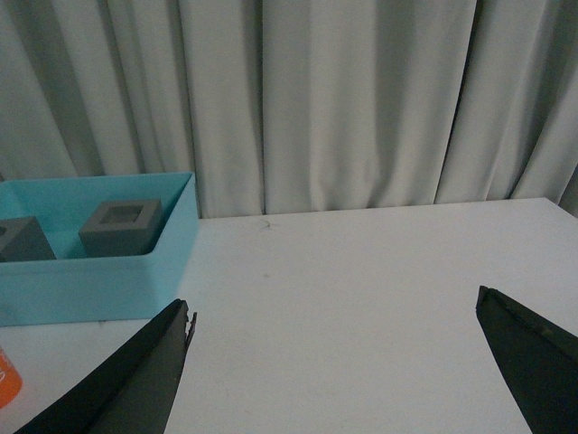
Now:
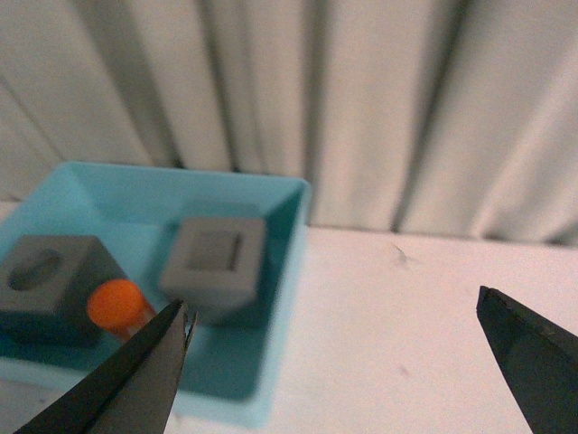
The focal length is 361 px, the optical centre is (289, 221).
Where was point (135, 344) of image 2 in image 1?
on the gripper
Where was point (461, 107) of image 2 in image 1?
[272, 110]
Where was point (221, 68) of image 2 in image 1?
[128, 98]
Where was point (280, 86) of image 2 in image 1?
[165, 105]
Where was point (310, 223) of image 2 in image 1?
[202, 215]
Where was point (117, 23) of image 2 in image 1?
[59, 76]
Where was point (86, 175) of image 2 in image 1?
[23, 190]
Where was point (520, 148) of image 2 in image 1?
[314, 134]
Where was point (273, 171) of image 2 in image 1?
[169, 171]
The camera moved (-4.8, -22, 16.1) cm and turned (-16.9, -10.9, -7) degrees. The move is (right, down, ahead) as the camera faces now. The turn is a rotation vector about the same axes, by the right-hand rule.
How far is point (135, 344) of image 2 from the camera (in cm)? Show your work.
Same point in image 1: it moves with the camera, so can't triangulate
Depth ≈ 7.9 cm
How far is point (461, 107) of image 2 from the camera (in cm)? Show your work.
Same point in image 1: (272, 110)
Lens distortion: small
Corrected for the turn = (272, 110) rotated by (16.9, 10.9, 7) degrees = (368, -22)
Shift in y = -22 - 107 = -129 px
Pixels from centre = -22 - 221 = -243 px
Depth = (focal length * move down - pixels from centre * move ahead) / shift = (361 * (-22) - (-243) * 16.1) / (-129) = (-7942 - (-3912.3)) / (-129) = -4029.7 / (-129) = 31.2 cm
